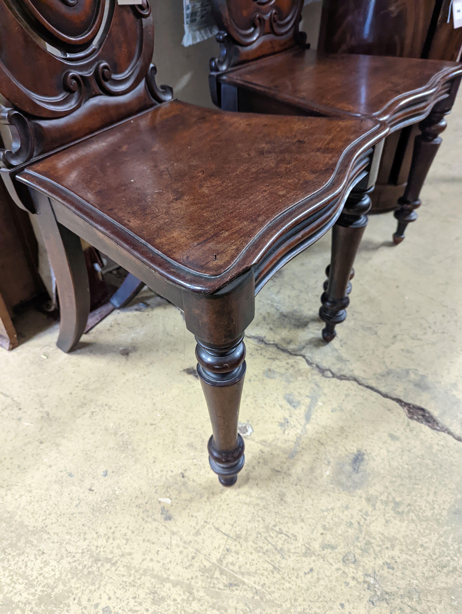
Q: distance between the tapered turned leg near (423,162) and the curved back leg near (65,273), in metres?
about 1.03 meters
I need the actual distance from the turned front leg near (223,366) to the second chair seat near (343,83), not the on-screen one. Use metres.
about 0.75 meters
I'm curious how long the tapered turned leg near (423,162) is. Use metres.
about 0.49 meters
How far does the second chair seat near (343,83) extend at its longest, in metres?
about 0.52 meters
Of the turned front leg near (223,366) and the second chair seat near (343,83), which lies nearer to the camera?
the turned front leg
